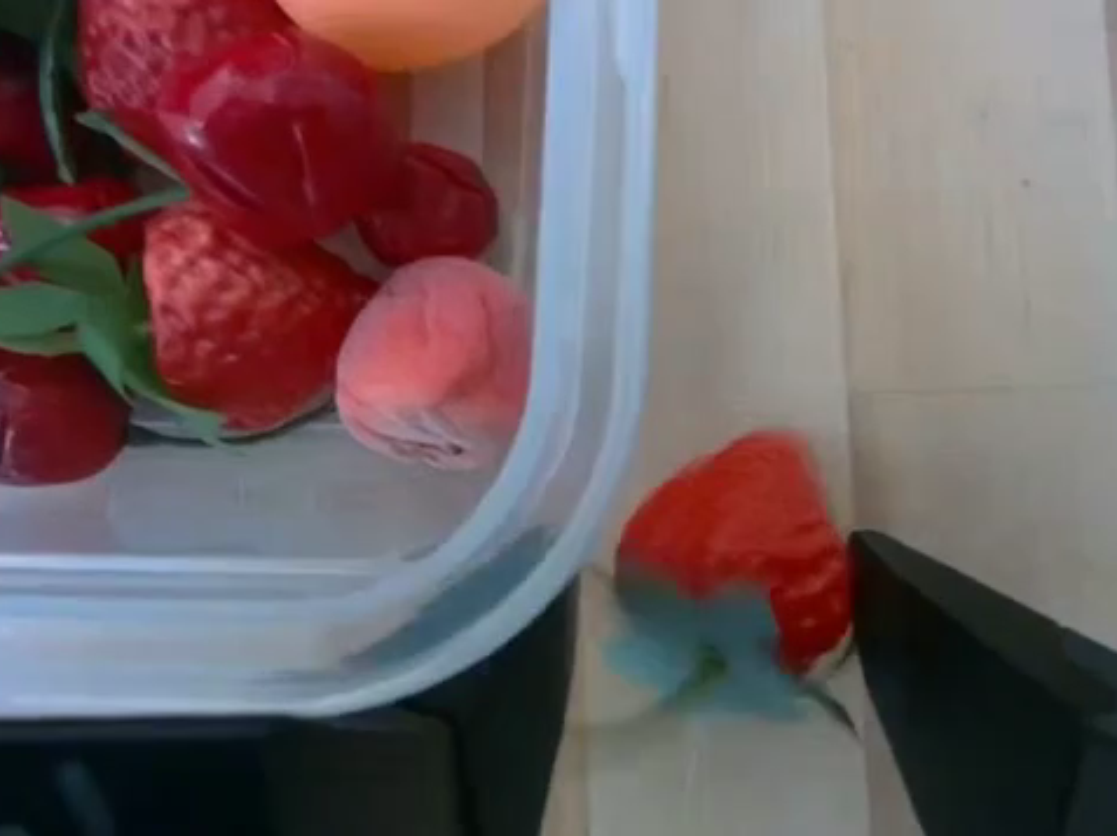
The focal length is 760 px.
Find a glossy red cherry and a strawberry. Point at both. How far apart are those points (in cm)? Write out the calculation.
Glossy red cherry: pixel (282, 139), depth ≈ 9.0 cm
Strawberry: pixel (256, 305), depth ≈ 9.7 cm
Gap across the image ≈ 2.0 cm
Depth gap = 9.7 − 9.0 = 0.7 cm
Total distance = √(gap across the image² + depth gap²) = √(2.0² + 0.7²) = 2.1 cm
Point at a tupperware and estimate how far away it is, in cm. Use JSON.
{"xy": [289, 577], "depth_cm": 11.3}
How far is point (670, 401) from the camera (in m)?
0.114
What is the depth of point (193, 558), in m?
0.115
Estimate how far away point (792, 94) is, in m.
0.118
